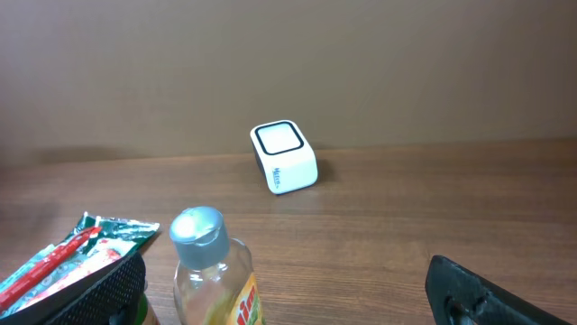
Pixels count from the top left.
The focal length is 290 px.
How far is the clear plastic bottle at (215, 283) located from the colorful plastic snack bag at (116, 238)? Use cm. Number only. 31
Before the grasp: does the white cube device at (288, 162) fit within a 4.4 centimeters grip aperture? No.
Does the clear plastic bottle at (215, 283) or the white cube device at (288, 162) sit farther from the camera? white cube device
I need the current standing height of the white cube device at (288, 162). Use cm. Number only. 9
